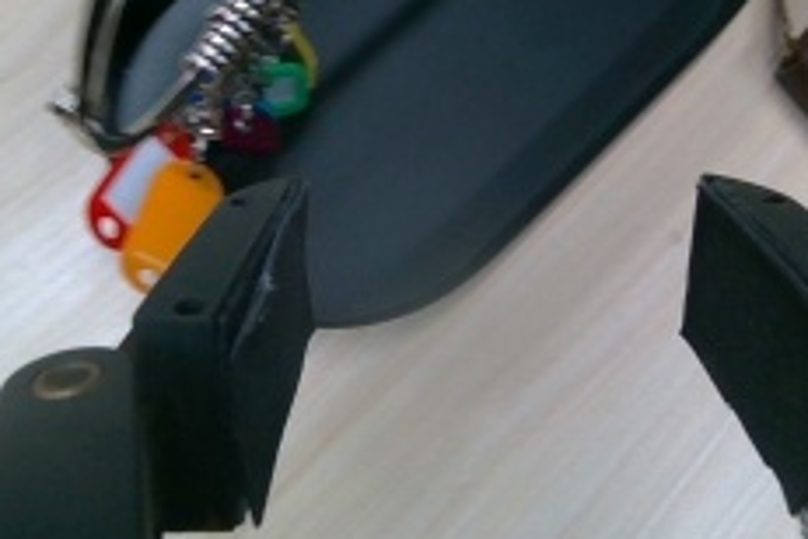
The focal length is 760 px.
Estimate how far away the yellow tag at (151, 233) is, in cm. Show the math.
Actual size ≈ 4.2 cm
Edges: (122, 272), (204, 167)
Size in pixels = √((204 - 122)² + (272 - 167)²) = 133 px
Depth = focal length · actual size / size in pixels = 760 · 4.2 / 133 = 24.0 cm
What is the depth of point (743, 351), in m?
0.089
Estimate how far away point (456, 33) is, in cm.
29.9
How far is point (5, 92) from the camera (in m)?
0.260
